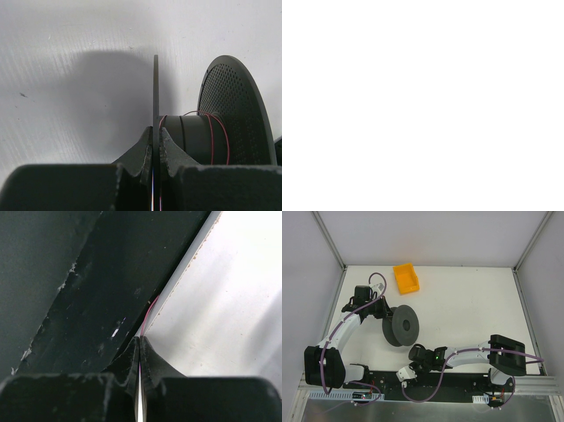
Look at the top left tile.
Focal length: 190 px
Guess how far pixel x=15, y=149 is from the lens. It's roughly 21.8 centimetres from the lens.
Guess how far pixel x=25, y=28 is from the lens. It's roughly 19.9 centimetres from the lens.
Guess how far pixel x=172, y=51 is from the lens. It's roughly 28.5 centimetres from the lens.
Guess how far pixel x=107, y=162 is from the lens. It's roughly 27.4 centimetres from the lens.
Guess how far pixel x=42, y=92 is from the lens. It's roughly 21.8 centimetres from the lens.
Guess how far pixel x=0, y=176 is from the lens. It's roughly 21.8 centimetres from the lens.
